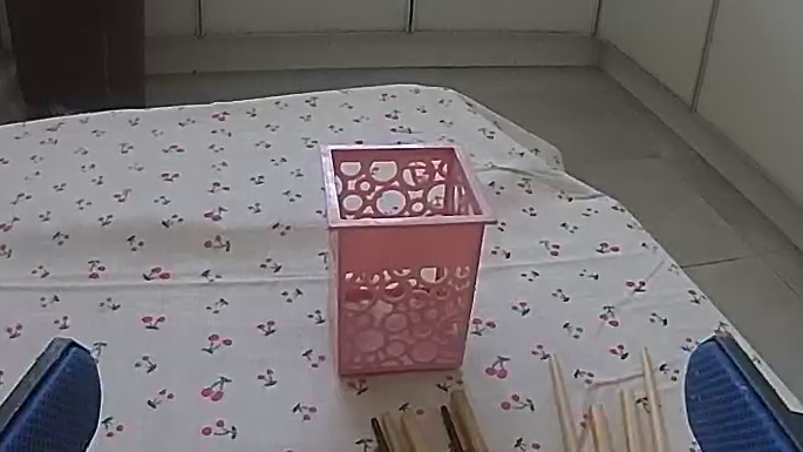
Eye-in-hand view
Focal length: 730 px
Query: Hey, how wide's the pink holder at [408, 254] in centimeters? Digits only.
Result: 7.1
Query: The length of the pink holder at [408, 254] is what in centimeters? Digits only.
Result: 12.3
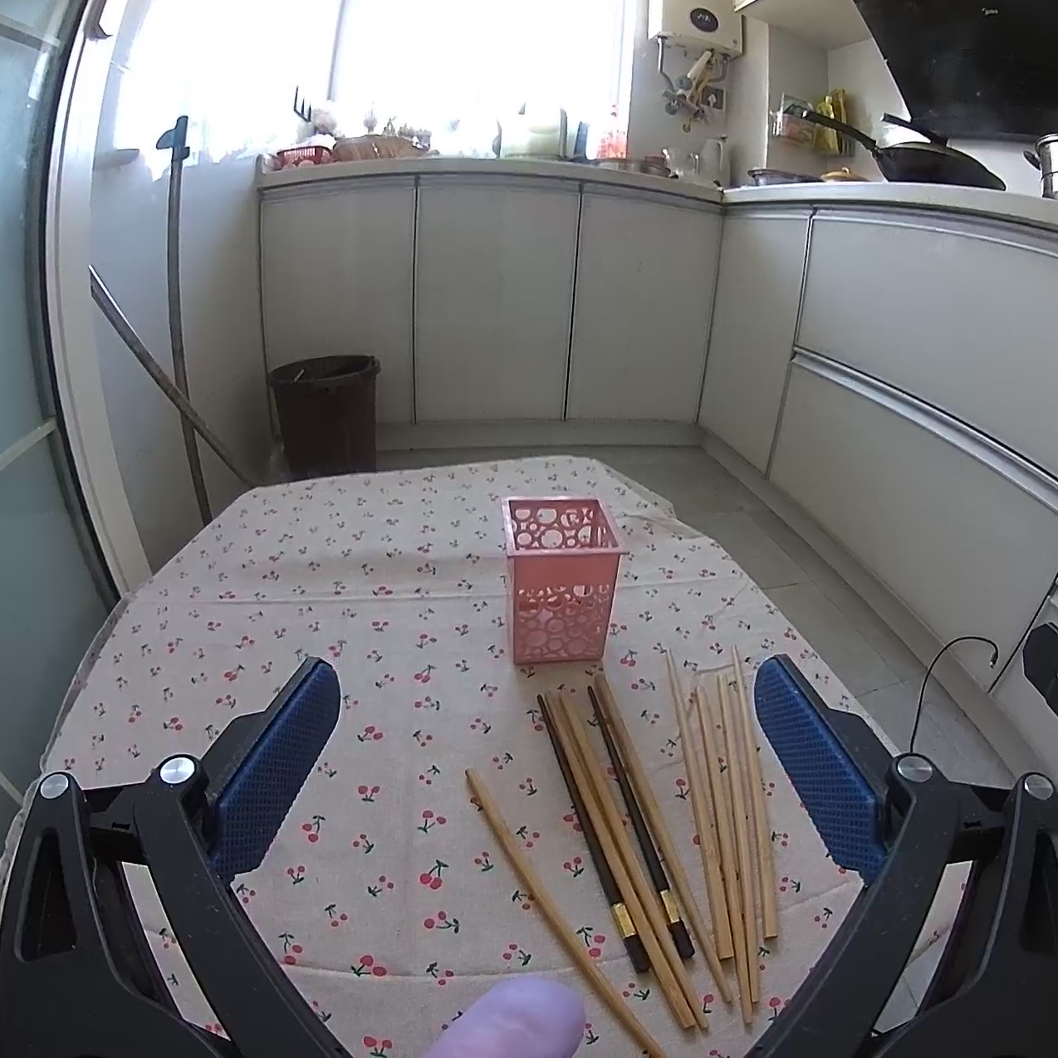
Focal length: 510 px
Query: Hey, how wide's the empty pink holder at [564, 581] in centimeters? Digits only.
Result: 7.2
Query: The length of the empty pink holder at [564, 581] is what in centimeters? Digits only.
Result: 12.4
